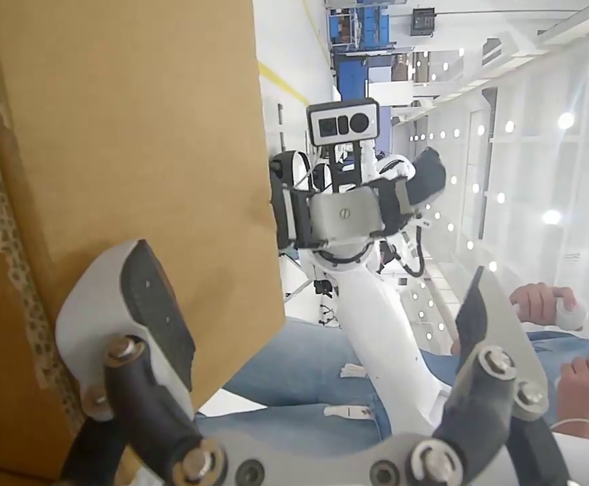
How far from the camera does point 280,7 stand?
3375 mm

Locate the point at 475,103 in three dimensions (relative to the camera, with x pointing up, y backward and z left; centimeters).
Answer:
(317.7, -695.0, -411.3)

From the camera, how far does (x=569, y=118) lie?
14.924 feet

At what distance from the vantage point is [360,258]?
357 millimetres

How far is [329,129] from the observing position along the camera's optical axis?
0.297 m

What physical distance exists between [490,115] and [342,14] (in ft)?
12.749

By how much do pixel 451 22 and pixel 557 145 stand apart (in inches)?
118.51

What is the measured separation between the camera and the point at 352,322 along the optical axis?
41.4 cm

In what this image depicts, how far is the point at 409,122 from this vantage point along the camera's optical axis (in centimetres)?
781.1

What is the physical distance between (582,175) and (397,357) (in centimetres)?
584.1

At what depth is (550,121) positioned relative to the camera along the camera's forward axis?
4.959m

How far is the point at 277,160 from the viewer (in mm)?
2988

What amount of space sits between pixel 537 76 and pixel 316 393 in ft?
22.872

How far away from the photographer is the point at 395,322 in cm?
41.2

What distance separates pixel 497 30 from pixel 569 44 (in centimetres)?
136.7

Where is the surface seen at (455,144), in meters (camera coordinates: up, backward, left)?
(2.360, -7.398, -3.851)

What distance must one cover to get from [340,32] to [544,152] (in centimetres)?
486.7

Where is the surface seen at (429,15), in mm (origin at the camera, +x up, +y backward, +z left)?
(4302, -5796, -2540)
